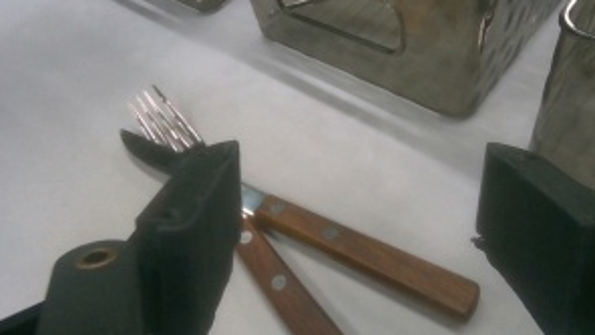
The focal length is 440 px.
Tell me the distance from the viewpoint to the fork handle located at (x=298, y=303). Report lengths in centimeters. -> 17.0 centimeters
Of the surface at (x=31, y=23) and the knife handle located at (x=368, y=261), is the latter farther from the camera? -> No
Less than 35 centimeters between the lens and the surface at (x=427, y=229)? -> Yes
